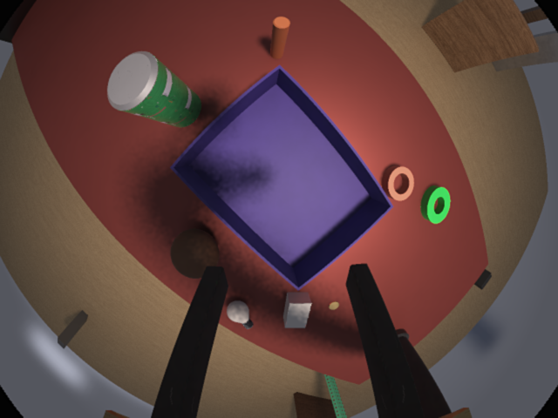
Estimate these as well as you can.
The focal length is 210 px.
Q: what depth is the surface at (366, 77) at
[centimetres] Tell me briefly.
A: Close to 24.1 cm.
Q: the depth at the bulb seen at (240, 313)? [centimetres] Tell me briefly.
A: Approximately 28.3 cm.
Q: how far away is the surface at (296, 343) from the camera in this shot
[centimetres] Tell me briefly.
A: I'd estimate 35.4 cm.
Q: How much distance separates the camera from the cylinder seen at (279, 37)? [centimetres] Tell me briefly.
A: 17.0 cm from the camera.
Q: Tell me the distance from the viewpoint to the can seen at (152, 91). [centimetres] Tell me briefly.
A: About 11.8 cm from the camera.
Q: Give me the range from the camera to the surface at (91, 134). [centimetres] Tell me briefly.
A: Somewhere near 22.4 cm.
